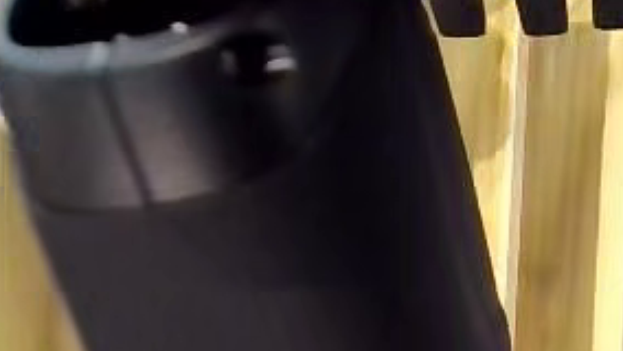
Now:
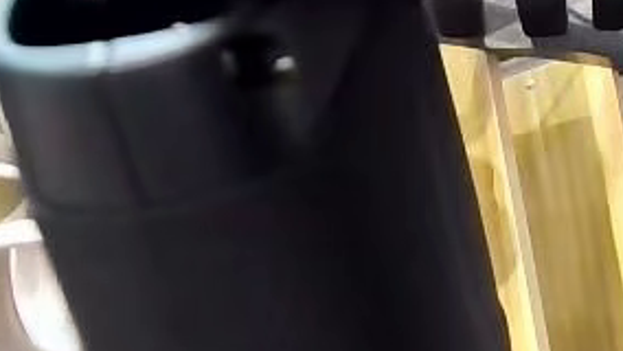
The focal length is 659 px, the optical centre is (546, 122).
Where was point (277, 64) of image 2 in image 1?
on the gripper
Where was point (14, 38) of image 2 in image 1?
on the gripper
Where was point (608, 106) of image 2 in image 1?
out of view
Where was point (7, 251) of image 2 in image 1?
out of view
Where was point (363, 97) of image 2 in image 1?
on the gripper
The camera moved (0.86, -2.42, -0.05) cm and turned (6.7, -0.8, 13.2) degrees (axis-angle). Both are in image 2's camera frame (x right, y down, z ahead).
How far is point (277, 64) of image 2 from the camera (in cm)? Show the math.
Same point in image 1: it moves with the camera, so can't triangulate
Depth ~ 4.6 cm
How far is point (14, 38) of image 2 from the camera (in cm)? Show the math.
Same point in image 1: it moves with the camera, so can't triangulate
Depth ~ 4.6 cm
